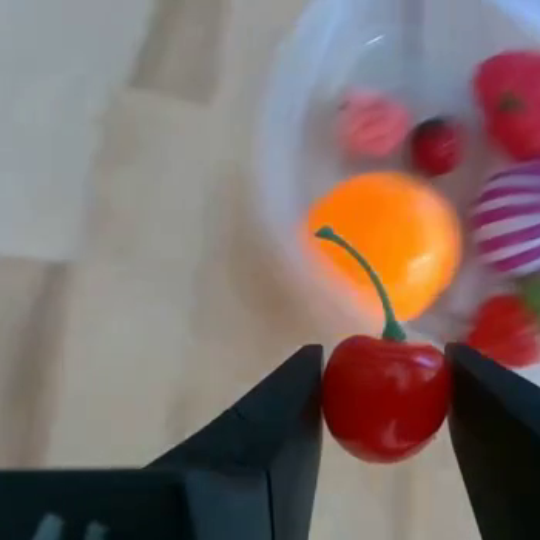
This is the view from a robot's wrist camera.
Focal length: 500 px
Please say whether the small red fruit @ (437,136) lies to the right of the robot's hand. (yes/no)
yes
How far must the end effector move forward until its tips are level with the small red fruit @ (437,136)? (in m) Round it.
0.12
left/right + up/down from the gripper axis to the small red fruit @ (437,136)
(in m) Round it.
right by 0.03 and up by 0.04
